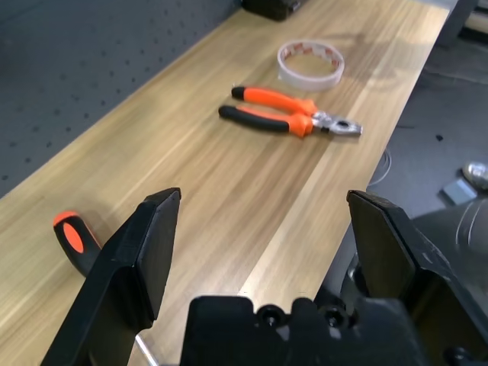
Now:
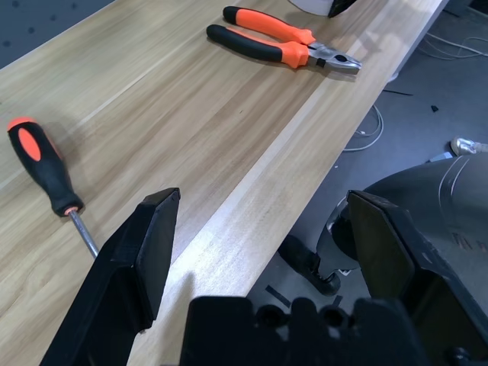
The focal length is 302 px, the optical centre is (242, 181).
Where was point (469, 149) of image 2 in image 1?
[482, 174]
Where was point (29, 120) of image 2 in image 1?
[71, 214]
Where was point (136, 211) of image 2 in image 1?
on the gripper
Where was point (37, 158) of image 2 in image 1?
[80, 251]
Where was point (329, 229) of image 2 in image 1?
[350, 277]
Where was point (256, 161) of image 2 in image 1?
[276, 230]
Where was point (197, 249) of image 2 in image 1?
hidden
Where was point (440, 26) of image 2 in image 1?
[433, 60]
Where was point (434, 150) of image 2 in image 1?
[445, 179]
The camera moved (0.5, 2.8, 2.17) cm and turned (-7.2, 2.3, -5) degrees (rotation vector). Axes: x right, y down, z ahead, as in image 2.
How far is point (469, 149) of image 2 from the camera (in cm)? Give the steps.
Same point in image 1: (482, 174)
Lens distortion: small
Corrected for the turn = (482, 174) rotated by (7.2, -2.3, 5) degrees = (466, 157)
Disparity in y = 157 - 149 = 8 px, too small to triangulate
Estimated depth: about 99.9 cm
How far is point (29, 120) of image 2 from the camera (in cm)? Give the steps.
Same point in image 1: (71, 214)
Lens distortion: small
Corrected for the turn = (71, 214) rotated by (7.2, -2.3, 5) degrees = (54, 160)
Disparity in y = 160 - 120 = 40 px
Pixels from centre = 160 - 181 = -21 px
Depth = (focal length * move down - pixels from centre * move ahead) / disparity = (302 * 2.8 - (-21) * 2.17) / 40 = (845.6 - (-45.57)) / 40 = 891.17 / 40 = 22.3 cm
